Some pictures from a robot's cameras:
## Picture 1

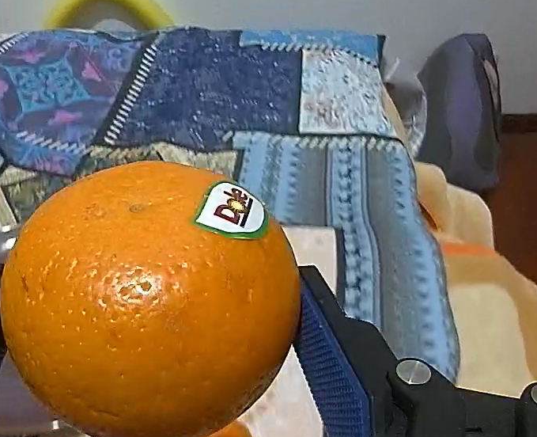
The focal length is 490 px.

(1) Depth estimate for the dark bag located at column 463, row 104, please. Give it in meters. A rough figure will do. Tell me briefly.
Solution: Roughly 1.28 m from the viewpoint.
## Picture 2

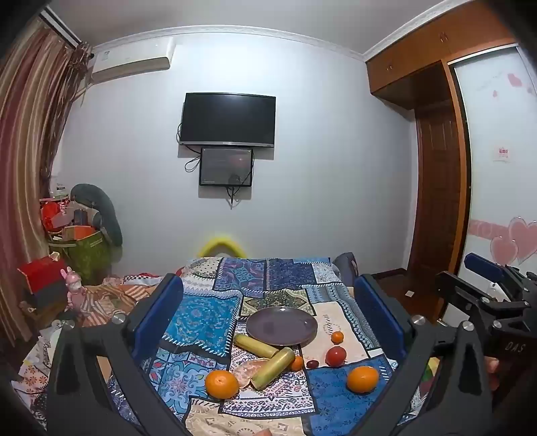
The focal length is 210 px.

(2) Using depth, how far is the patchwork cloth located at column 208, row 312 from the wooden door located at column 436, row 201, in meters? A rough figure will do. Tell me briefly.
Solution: 2.27 m or so.
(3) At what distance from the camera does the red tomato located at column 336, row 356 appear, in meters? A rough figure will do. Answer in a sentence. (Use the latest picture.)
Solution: It's about 0.36 m away.
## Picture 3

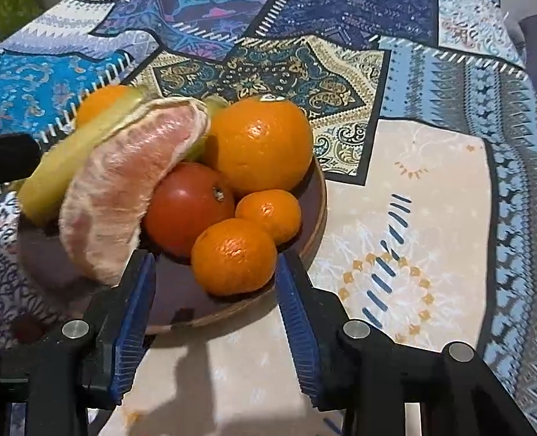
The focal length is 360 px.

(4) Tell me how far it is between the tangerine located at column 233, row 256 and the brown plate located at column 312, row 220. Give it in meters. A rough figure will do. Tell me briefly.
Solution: 0.06 m
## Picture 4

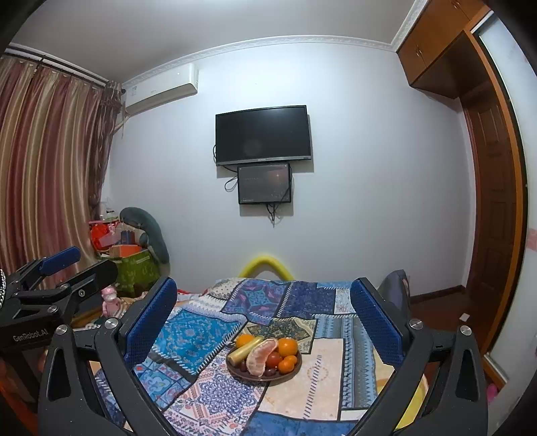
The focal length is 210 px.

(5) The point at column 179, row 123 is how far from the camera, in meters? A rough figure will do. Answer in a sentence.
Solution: That's 1.62 m.
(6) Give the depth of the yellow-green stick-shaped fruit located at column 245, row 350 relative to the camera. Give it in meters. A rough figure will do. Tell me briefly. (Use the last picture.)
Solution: Estimated at 0.44 m.
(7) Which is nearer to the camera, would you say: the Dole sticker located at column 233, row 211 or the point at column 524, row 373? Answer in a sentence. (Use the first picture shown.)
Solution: That would be the Dole sticker located at column 233, row 211.
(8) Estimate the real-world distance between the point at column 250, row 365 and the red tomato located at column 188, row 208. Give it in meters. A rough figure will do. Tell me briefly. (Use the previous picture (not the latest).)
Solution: Roughly 0.08 m in a straight line.
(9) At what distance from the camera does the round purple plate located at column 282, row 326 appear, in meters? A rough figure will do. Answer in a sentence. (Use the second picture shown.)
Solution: The camera is 0.51 m from the round purple plate located at column 282, row 326.
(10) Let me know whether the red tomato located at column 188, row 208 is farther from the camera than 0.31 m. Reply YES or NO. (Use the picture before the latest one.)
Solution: NO.
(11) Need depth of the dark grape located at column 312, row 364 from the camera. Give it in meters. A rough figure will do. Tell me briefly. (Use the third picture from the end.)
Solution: 0.36 m from the camera.
